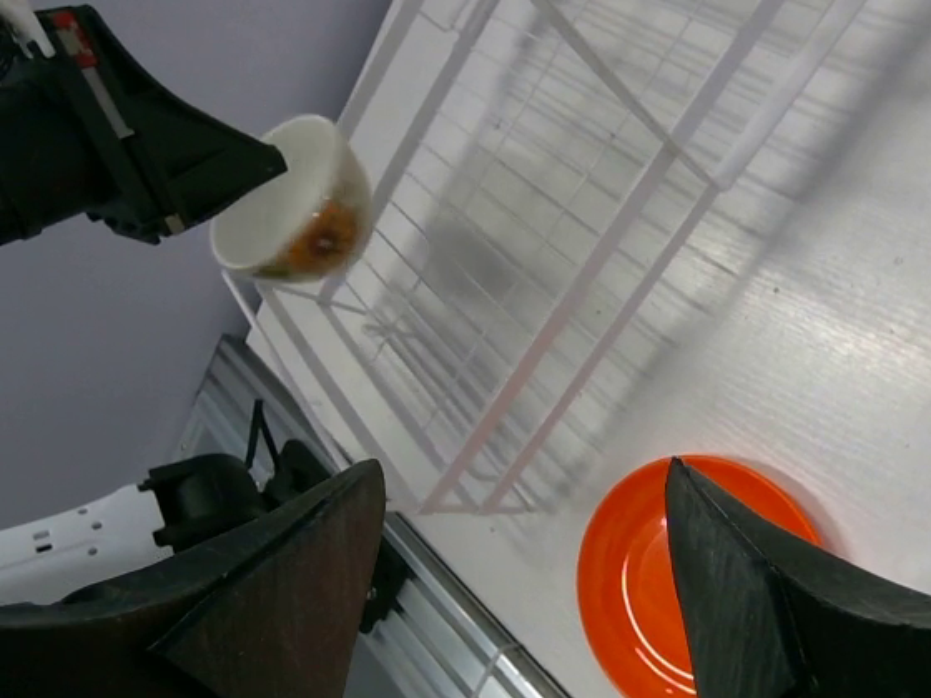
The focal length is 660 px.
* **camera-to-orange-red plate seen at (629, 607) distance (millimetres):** 393
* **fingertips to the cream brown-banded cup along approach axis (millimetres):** 234
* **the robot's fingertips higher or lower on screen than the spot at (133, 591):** higher
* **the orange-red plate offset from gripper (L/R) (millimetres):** right: 56
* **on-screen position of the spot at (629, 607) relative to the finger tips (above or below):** below
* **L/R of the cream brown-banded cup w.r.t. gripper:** left
